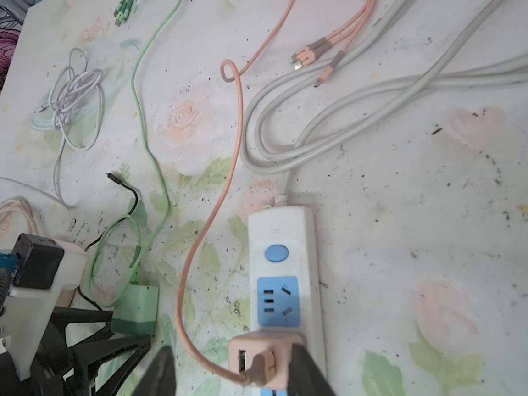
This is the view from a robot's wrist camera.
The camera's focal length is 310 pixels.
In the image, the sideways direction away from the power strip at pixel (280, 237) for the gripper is left.
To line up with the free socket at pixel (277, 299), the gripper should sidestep right.
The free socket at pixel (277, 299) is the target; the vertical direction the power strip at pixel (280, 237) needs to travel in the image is down.
